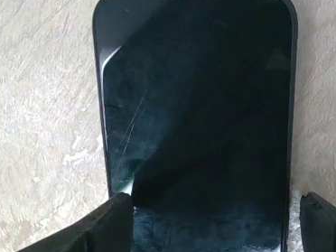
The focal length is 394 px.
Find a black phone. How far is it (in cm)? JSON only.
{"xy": [197, 136], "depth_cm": 14.4}
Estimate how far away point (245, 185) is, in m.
0.147
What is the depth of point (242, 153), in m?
0.143
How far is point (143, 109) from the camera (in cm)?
14.3
